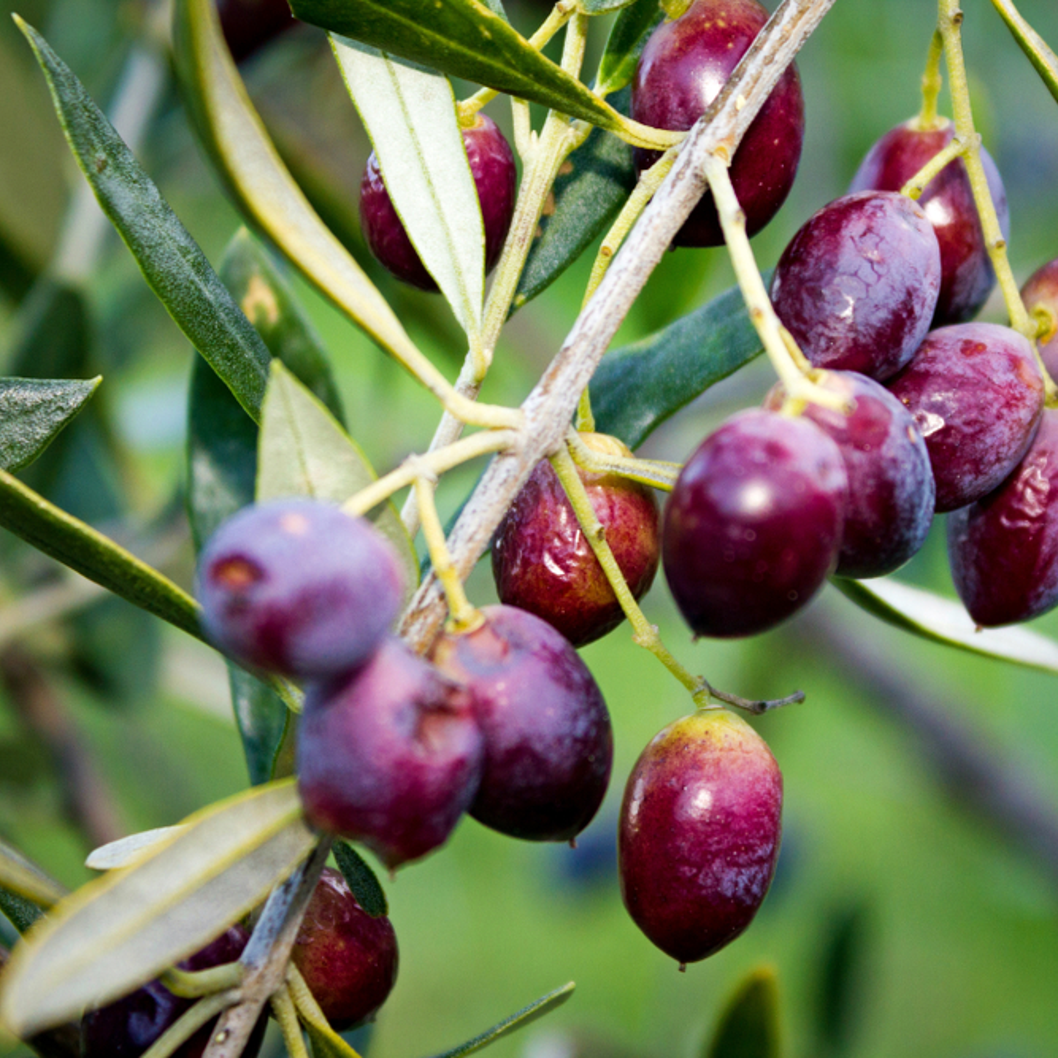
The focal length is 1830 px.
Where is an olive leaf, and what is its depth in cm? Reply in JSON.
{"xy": [156, 235], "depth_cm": 16.6}
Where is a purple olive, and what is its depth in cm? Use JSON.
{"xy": [700, 833], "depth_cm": 16.2}
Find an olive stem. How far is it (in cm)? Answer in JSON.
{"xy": [762, 297], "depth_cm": 14.3}
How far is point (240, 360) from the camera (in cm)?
17.0
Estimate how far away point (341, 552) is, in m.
0.133
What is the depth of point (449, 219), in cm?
17.0
